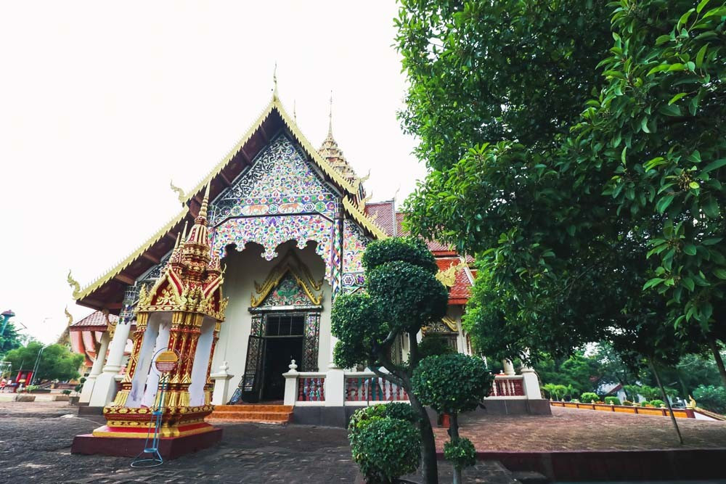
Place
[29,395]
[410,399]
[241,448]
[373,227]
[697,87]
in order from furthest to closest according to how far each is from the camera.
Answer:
[29,395] → [373,227] → [241,448] → [410,399] → [697,87]

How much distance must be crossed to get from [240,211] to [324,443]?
575 cm

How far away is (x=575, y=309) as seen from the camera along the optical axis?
157 inches

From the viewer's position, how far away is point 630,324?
4730 mm

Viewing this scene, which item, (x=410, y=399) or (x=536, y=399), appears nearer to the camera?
(x=410, y=399)

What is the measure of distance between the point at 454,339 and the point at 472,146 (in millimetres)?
6647

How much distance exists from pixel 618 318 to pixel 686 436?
316 centimetres

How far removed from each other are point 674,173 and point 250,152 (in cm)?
908

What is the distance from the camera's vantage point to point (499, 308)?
514 cm

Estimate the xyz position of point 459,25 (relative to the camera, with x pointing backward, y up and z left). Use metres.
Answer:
(-3.20, 1.96, -0.87)

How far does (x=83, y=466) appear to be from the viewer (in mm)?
3822

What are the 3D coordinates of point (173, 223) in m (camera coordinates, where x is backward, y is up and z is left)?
(-8.30, 0.44, 4.46)

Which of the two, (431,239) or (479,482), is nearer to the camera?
(479,482)

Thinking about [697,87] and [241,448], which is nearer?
[697,87]

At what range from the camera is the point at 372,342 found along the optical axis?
3557mm

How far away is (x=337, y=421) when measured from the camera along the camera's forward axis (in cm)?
693

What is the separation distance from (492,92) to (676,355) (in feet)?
16.1

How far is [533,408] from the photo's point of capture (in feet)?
27.1

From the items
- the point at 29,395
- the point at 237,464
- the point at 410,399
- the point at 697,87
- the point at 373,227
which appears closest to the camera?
the point at 697,87

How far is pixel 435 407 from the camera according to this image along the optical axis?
8.95 ft

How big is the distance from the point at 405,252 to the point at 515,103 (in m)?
1.91

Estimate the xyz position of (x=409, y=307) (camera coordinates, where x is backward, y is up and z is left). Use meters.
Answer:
(-3.21, -0.59, -0.42)

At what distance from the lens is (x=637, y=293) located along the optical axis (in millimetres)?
3783
